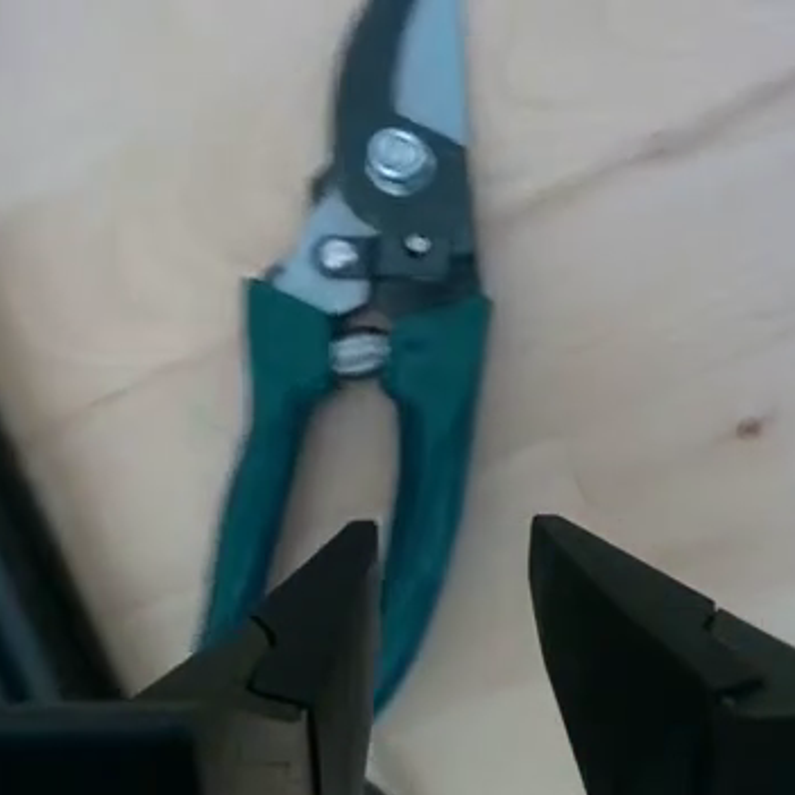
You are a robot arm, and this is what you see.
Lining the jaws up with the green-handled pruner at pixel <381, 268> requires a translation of 10 mm left and 33 mm up.
